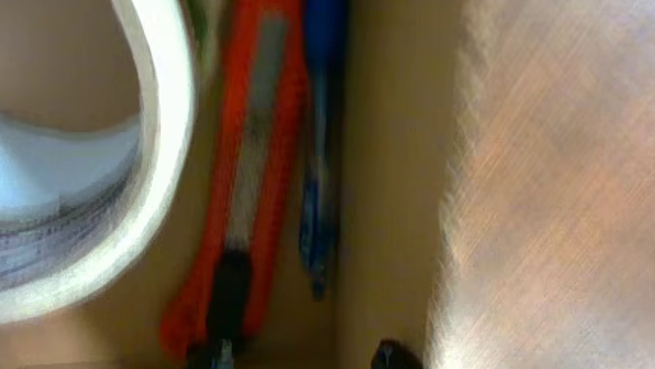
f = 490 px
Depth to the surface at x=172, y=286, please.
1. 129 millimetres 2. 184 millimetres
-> 2. 184 millimetres
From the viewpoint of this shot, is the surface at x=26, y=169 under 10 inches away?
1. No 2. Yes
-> 2. Yes
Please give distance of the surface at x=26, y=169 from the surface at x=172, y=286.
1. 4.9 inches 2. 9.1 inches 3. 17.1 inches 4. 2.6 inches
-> 4. 2.6 inches
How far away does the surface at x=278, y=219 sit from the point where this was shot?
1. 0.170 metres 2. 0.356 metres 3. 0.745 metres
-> 1. 0.170 metres
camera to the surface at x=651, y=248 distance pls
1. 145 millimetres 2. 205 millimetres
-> 2. 205 millimetres
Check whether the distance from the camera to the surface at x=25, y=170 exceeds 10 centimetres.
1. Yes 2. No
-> 1. Yes
